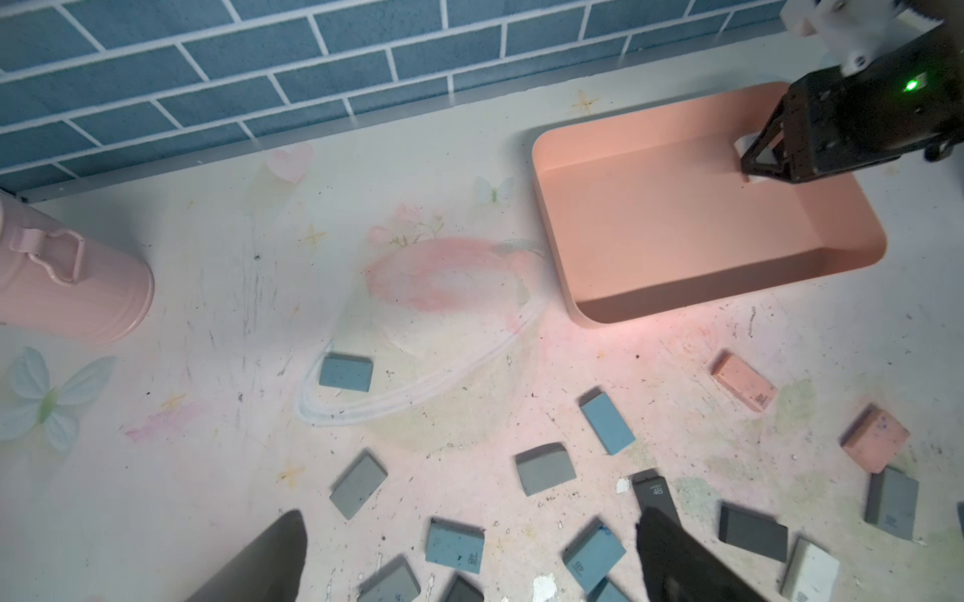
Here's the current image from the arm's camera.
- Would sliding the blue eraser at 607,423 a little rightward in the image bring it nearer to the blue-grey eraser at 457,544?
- No
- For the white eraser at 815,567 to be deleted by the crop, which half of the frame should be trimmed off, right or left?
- Right
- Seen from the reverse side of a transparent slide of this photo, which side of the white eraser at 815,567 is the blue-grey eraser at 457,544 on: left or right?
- Right
